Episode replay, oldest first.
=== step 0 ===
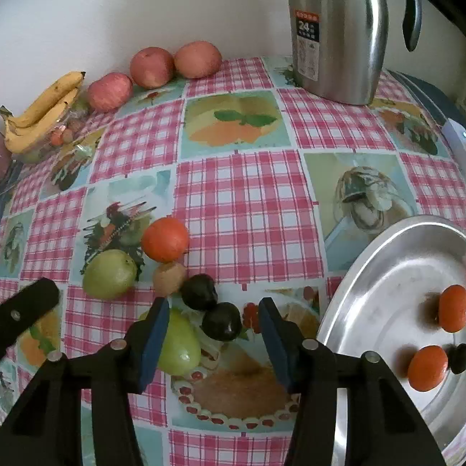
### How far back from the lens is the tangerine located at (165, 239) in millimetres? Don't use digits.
One hundred fifty-five millimetres

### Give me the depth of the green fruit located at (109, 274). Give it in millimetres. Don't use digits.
One hundred fifty-three millimetres

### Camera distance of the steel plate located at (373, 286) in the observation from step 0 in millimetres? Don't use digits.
One hundred thirty-one millimetres

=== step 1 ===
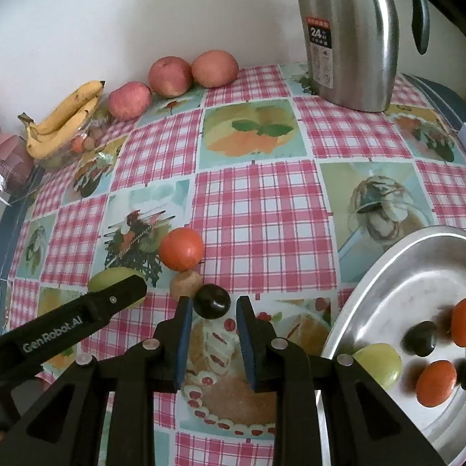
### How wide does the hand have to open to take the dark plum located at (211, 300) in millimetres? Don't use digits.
Twenty-six millimetres

